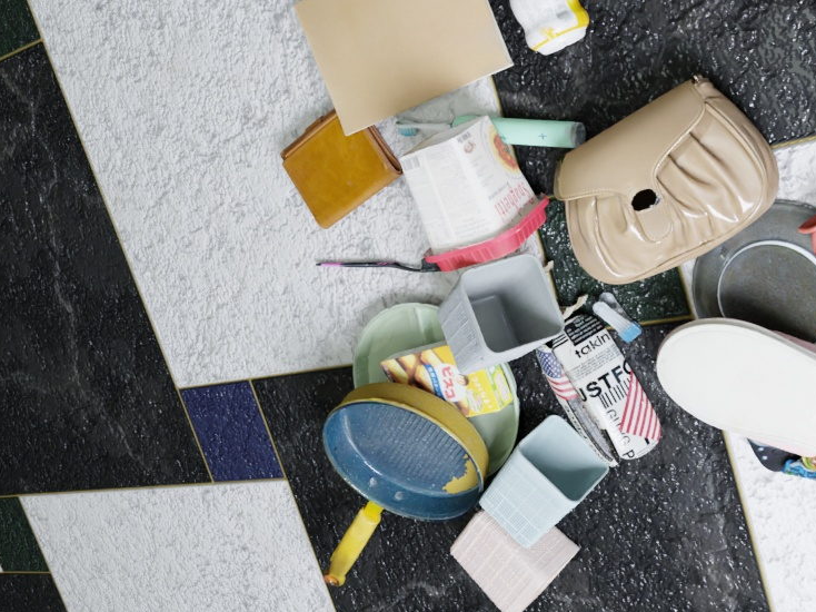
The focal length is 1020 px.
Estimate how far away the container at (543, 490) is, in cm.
113.3
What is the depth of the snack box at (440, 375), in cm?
114.8
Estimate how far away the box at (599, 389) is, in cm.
109.1
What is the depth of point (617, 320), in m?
1.047
